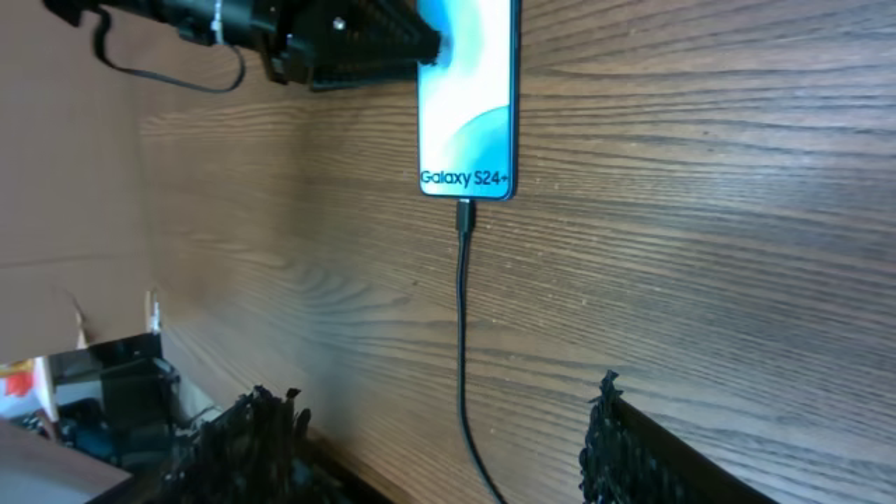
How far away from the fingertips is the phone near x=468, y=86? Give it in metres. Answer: 0.242
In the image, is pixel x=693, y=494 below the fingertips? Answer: yes
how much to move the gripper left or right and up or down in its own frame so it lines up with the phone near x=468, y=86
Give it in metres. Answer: right by 0.014; up by 0.046
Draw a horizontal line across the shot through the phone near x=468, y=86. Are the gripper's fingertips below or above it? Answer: below
